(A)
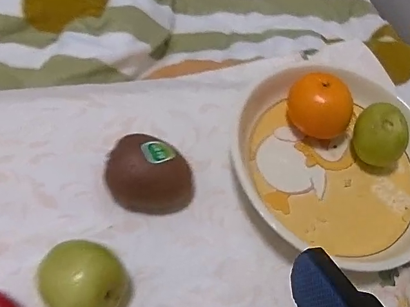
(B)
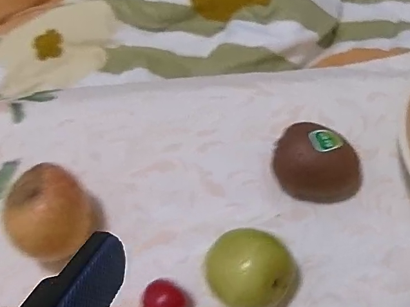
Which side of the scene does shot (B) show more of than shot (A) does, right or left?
Left
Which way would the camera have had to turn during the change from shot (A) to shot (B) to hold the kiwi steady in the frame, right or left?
Right
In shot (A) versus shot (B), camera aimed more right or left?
Right
